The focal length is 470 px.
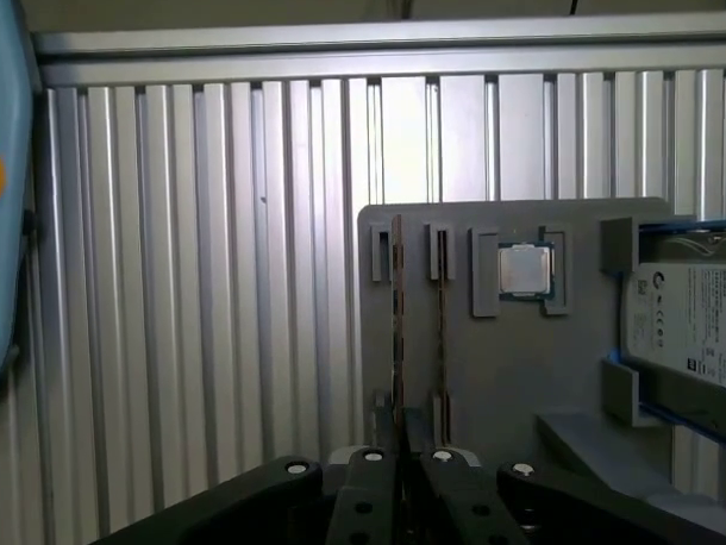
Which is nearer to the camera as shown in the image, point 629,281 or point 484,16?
point 629,281

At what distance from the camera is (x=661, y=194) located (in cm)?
31.1

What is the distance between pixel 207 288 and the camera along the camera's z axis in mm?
320

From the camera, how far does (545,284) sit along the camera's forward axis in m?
0.299

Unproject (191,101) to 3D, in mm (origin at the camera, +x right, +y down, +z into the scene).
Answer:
(-116, -115, 315)

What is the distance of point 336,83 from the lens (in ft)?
1.026

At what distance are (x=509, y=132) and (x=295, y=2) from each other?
0.565 feet

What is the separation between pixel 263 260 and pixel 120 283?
10.0cm

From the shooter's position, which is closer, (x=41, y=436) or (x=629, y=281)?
(x=629, y=281)

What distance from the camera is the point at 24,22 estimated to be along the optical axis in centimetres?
29.3

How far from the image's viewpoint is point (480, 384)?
12.35 inches

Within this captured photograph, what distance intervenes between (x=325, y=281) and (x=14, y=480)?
262 millimetres

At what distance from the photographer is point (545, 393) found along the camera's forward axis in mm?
313

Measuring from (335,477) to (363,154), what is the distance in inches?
9.42

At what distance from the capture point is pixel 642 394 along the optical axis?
11.08 inches

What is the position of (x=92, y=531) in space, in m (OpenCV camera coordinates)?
(-0.191, 0.183, 0.327)
